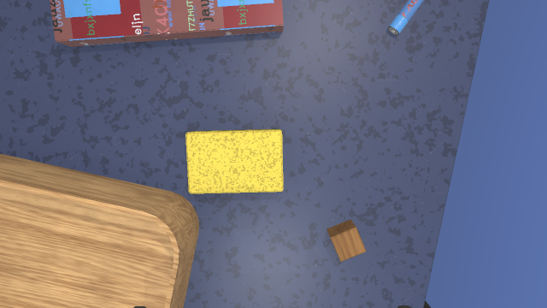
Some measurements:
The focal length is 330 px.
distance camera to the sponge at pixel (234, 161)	37 cm
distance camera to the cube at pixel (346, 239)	38 cm
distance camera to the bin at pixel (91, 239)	41 cm
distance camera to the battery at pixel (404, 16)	37 cm
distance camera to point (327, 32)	38 cm
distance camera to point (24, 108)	40 cm
